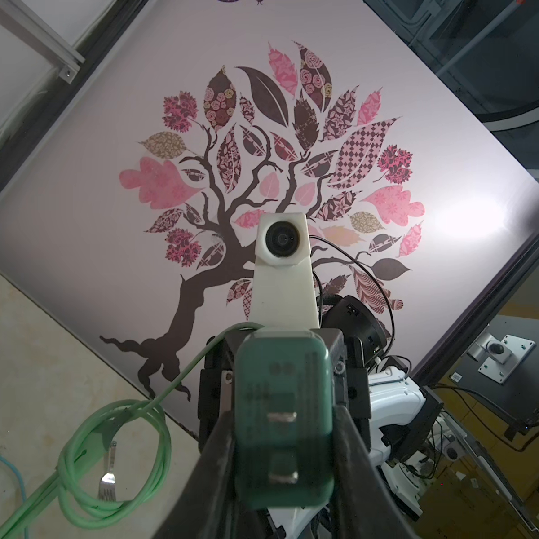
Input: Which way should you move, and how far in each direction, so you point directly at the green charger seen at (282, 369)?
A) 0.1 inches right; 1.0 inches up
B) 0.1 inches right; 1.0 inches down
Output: A
